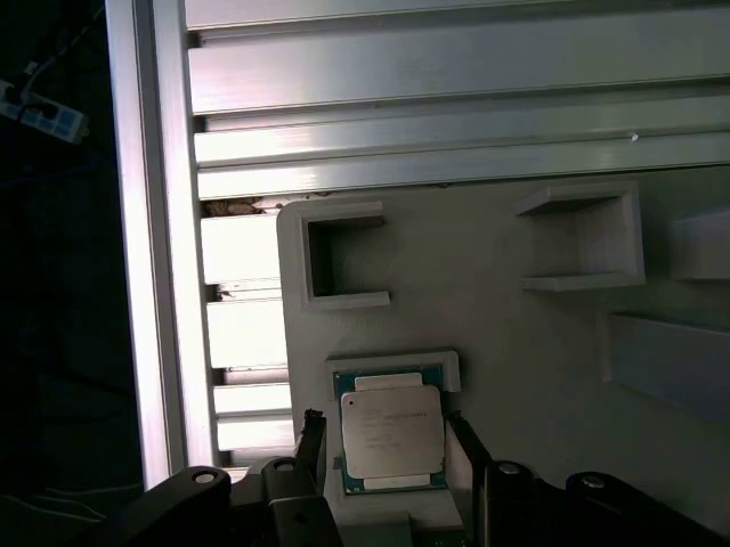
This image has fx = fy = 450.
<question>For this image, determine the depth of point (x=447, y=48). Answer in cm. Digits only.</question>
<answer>20.7</answer>
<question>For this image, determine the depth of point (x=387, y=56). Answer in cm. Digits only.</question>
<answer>20.7</answer>
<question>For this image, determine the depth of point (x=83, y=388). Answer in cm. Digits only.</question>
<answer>105.1</answer>
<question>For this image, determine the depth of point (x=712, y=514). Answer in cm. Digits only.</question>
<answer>20.5</answer>
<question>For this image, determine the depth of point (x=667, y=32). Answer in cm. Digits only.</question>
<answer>20.3</answer>
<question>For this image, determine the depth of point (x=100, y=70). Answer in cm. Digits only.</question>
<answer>104.1</answer>
